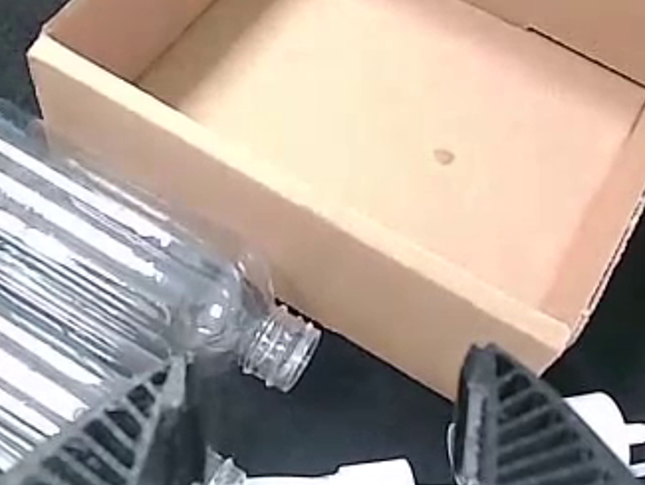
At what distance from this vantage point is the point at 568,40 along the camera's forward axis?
314mm

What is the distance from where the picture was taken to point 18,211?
238 mm

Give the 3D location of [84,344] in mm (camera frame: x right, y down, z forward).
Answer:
(-61, 26, 229)

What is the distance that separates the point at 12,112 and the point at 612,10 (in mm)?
191

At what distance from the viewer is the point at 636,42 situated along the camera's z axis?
0.302 metres

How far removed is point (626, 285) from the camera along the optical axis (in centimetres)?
27.5

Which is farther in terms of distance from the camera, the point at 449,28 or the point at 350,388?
the point at 449,28

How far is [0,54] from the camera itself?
28.5 centimetres

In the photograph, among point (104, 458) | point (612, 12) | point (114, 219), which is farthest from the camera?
point (612, 12)

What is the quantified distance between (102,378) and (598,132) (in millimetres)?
178

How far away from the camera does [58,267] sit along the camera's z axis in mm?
234

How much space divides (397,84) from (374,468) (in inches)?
5.29

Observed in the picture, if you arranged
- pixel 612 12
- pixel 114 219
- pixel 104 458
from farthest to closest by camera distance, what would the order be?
pixel 612 12
pixel 114 219
pixel 104 458

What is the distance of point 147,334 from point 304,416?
47 millimetres

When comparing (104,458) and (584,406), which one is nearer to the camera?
(104,458)

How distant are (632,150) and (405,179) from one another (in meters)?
0.068

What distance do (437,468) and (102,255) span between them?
0.341ft

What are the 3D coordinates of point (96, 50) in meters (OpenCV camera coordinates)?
(-0.064, -0.054, 0.252)

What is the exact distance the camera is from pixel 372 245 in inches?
8.42

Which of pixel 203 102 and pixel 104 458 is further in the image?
pixel 203 102

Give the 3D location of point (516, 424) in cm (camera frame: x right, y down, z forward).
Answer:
(2.5, 2.3, 11.9)

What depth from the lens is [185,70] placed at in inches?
11.45

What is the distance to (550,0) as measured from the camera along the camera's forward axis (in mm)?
306
